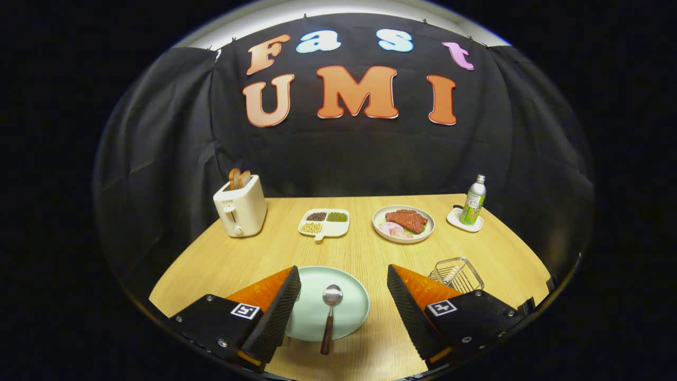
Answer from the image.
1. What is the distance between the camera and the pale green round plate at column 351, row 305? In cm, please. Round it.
Approximately 26 cm
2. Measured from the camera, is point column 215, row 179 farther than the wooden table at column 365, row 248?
Yes
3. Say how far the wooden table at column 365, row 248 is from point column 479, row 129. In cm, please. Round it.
Approximately 89 cm
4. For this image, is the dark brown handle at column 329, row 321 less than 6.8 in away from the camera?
No
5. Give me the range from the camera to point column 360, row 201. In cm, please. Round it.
Approximately 71 cm
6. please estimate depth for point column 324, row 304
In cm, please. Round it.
Approximately 27 cm
